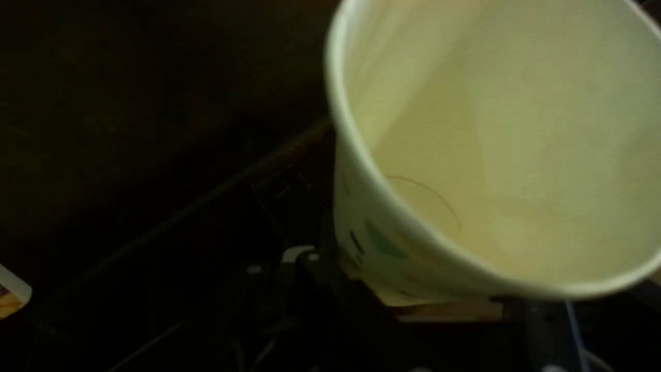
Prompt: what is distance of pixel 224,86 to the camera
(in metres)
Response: approx. 0.362 m

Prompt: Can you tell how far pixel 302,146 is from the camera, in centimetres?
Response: approx. 41.4 cm

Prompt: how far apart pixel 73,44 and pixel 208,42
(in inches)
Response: approx. 4.1 in

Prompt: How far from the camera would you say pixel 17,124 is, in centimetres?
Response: approx. 30.9 cm

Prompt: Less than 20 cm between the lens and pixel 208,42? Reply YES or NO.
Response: NO

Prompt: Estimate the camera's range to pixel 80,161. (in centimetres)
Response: approx. 33.7 cm

